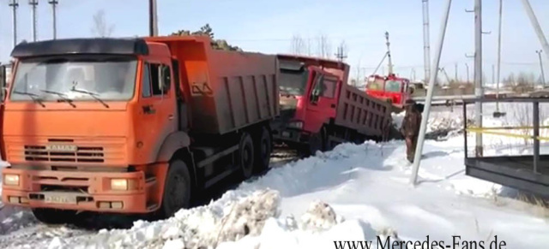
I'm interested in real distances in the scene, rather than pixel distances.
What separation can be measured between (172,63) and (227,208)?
360cm

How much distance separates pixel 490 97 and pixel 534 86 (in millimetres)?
44810

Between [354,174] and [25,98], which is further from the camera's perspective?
[354,174]

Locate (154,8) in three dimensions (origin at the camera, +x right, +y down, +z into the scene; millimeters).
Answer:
(-4562, -4448, 23078)

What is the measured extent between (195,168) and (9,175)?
2804 millimetres

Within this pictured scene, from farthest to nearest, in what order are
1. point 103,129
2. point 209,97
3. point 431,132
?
point 431,132 > point 209,97 > point 103,129

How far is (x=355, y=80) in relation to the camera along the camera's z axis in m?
50.6

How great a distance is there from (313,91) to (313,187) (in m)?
4.84

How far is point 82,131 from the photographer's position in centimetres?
780

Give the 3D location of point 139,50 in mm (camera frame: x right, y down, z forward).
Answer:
(-1805, -997, 8086)

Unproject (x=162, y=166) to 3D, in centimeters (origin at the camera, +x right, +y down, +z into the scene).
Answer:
(-156, 59, 845)

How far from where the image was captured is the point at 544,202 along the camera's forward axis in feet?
27.5

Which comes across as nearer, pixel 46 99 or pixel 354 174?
pixel 46 99

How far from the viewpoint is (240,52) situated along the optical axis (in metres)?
11.9

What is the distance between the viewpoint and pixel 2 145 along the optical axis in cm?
829

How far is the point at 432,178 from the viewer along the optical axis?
10539 mm

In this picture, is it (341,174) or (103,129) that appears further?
(341,174)

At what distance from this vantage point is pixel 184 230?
6.42 metres

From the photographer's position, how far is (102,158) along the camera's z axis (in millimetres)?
7836

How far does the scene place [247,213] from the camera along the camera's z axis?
19.9ft

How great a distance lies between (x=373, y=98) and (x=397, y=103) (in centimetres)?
1005

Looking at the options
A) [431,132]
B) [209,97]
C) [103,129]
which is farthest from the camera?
[431,132]

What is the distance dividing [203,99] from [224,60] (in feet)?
3.10
